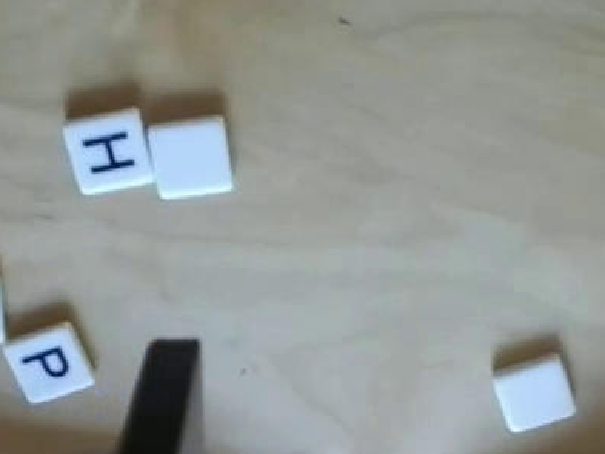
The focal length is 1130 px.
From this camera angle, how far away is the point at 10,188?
0.28 m

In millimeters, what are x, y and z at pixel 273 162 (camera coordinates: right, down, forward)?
(-7, -16, 278)

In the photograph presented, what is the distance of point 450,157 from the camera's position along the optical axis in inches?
10.91

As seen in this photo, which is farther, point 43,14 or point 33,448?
point 33,448

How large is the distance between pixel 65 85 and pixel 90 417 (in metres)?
0.09

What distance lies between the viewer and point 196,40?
0.27 m

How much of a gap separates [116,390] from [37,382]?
0.068 ft

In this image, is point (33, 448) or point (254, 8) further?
point (33, 448)

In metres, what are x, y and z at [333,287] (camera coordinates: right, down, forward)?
(0.008, 0.016, 0.291)

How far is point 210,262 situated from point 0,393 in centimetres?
6.9

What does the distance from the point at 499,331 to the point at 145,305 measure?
93mm

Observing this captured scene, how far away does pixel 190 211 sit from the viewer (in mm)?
283

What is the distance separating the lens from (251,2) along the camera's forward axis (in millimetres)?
262

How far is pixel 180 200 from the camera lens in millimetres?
282

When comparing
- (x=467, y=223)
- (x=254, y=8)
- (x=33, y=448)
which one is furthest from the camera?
(x=33, y=448)

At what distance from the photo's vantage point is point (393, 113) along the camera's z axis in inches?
10.74

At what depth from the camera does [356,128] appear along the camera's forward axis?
27.4cm

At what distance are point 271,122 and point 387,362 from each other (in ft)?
0.24

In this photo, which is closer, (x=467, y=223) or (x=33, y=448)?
(x=467, y=223)

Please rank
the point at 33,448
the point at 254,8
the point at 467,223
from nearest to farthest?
the point at 254,8 < the point at 467,223 < the point at 33,448

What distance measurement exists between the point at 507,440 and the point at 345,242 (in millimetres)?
75

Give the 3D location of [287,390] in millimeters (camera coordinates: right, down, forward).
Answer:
(-4, 44, 303)

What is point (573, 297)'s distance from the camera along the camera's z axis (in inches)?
11.50
